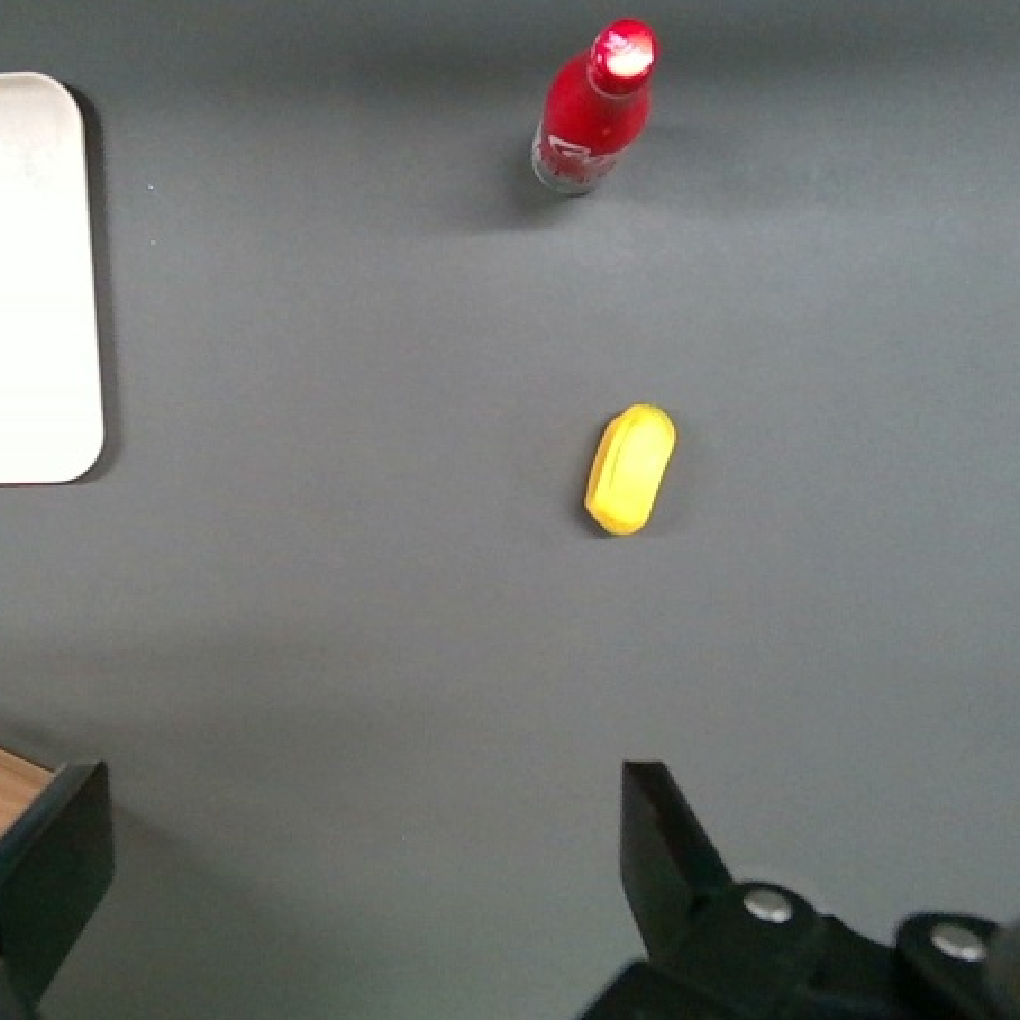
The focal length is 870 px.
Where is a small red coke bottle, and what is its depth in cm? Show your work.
Pixel: (596, 108)
Edges: (552, 83), (641, 128)
Apparent span = √((641 − 552)² + (128 − 83)²) = 100 px
Actual span ≈ 5.0 cm
Distance = focal length × actual span ÷ apparent span = 870 × 5.0 ÷ 100 = 43.5 cm
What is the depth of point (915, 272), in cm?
55.2
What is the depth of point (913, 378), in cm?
56.0
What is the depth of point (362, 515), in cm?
58.7
